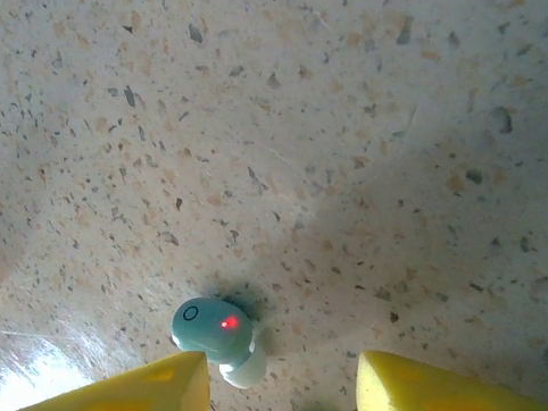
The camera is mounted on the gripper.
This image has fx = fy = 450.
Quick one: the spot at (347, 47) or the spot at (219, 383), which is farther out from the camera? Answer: the spot at (219, 383)
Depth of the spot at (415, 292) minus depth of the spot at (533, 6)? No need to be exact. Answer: around 1 inch
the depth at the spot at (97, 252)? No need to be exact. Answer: around 6 inches
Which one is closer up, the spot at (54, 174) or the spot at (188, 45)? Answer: the spot at (188, 45)
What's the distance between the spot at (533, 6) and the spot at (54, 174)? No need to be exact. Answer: around 5 inches
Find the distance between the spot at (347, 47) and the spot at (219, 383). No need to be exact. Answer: around 4 inches
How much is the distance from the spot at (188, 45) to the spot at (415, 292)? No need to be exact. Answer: around 3 inches
